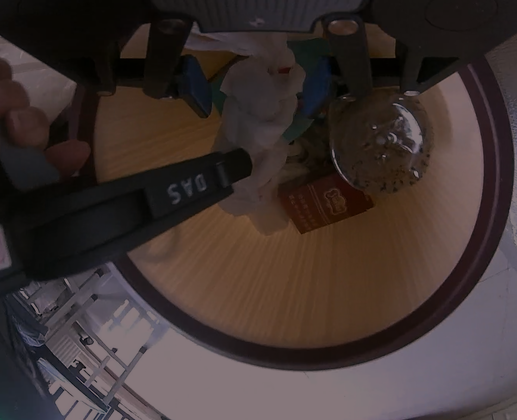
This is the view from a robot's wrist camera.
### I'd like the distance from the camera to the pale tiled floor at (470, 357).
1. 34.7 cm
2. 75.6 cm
2. 75.6 cm

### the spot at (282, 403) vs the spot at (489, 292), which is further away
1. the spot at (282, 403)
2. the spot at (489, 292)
1. the spot at (282, 403)

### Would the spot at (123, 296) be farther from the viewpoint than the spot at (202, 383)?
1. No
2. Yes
1. No

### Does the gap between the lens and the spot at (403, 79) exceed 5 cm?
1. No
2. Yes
2. Yes

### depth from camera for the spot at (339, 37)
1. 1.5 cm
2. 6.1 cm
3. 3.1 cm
2. 6.1 cm

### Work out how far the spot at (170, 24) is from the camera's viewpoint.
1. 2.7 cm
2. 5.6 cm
2. 5.6 cm

